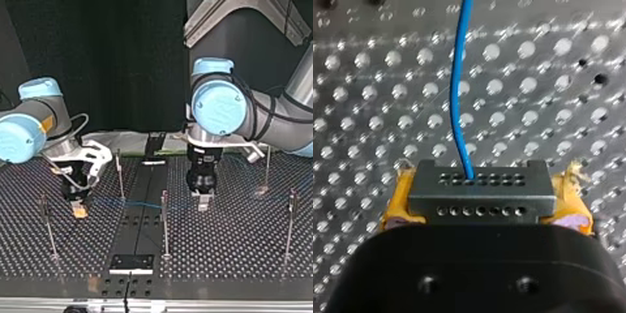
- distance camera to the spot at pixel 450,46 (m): 0.229
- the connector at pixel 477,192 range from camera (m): 0.115
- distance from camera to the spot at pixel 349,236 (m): 0.299
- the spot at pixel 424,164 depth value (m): 0.132
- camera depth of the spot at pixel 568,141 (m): 0.236
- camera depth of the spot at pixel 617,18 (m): 0.206
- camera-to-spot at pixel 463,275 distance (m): 0.073
